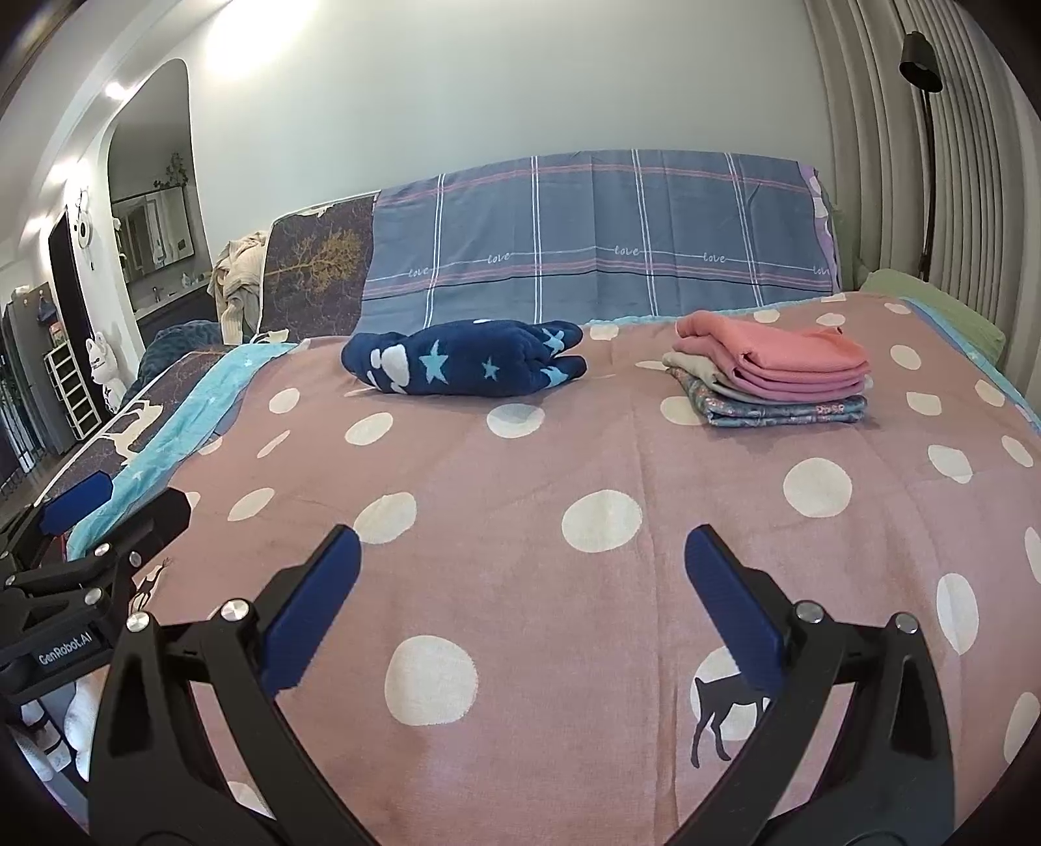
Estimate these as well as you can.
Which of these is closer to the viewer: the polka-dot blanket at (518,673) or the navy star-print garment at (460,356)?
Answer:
the polka-dot blanket
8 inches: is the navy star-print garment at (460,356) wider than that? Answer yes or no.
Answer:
no
